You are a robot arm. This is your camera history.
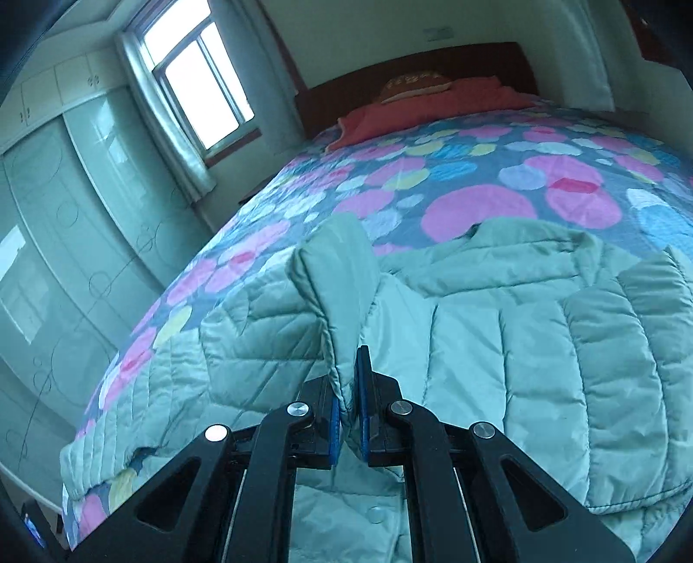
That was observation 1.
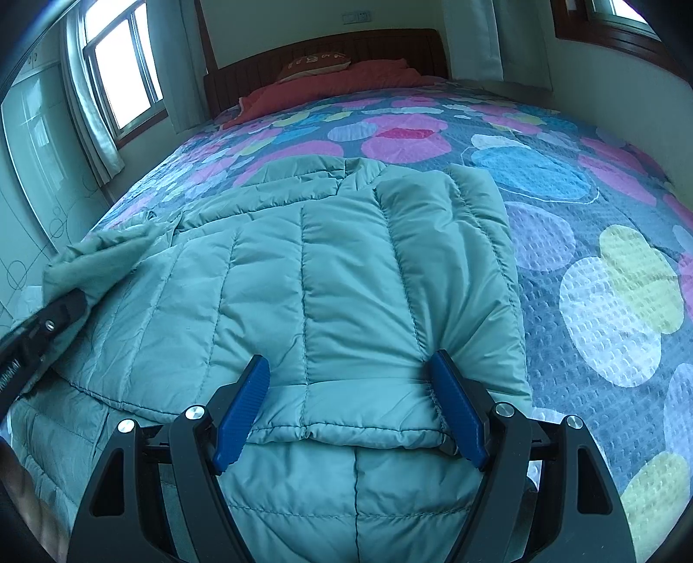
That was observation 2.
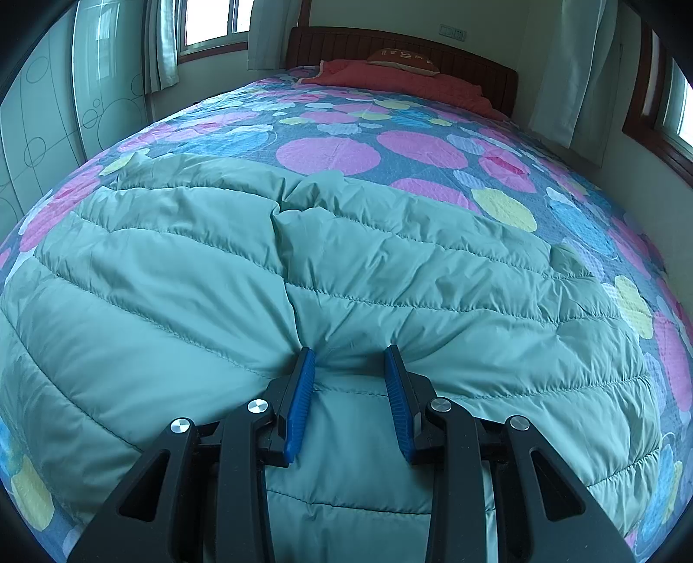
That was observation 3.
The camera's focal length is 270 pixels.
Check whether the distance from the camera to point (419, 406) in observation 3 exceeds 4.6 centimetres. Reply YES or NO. YES
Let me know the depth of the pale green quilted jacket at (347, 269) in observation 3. Depth: 13.4 centimetres.
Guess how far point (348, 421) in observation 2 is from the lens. Roughly 9.2 centimetres from the viewpoint.
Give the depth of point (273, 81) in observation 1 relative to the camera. I'd estimate 116.7 centimetres.
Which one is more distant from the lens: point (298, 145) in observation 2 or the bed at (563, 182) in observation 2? I think point (298, 145) in observation 2.
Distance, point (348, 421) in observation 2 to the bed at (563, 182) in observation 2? They're about 29.2 centimetres apart.
